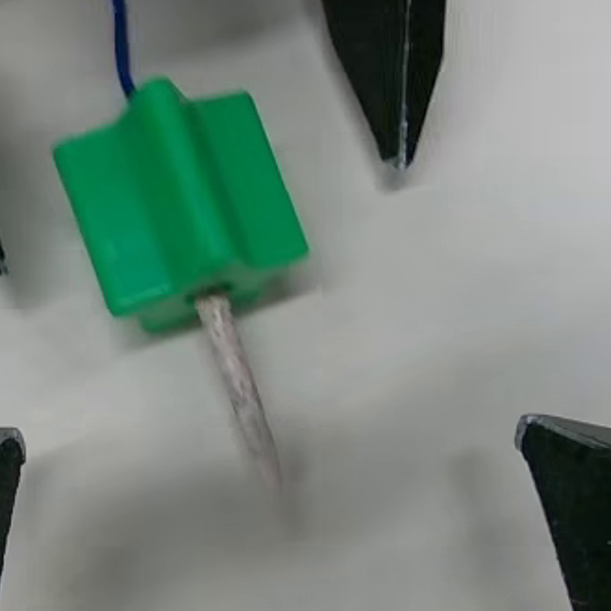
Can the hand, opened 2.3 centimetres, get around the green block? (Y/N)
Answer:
N
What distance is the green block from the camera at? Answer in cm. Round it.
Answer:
11 centimetres
